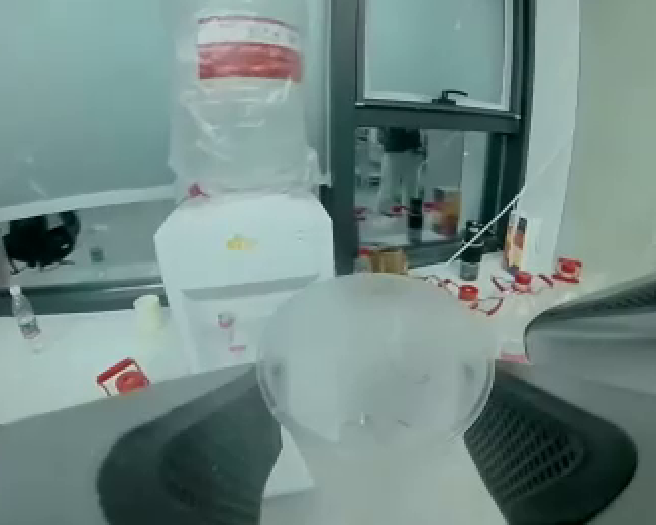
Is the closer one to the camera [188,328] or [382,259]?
[188,328]

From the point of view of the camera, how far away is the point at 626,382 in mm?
73

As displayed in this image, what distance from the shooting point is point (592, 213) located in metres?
0.932

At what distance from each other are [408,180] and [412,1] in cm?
84.4

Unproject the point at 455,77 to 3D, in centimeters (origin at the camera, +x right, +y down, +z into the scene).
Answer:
(52.1, -77.1, 105.1)

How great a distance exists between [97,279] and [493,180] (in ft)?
6.219

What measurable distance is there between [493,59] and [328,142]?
0.882 meters

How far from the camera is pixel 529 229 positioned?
1.077 meters

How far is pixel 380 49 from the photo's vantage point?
94.0 centimetres

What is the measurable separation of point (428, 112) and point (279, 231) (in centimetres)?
89.7

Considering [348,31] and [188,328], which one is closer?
[188,328]

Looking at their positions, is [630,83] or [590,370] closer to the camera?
[590,370]

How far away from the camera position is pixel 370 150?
1.243 meters

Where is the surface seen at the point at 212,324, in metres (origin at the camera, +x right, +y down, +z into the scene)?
(-0.212, 0.116, 0.561)

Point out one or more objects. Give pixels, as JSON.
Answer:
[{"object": "cup", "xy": [376, 380]}]

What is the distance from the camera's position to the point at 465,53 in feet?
3.332

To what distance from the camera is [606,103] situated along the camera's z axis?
0.749 m

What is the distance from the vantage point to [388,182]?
141.4 centimetres
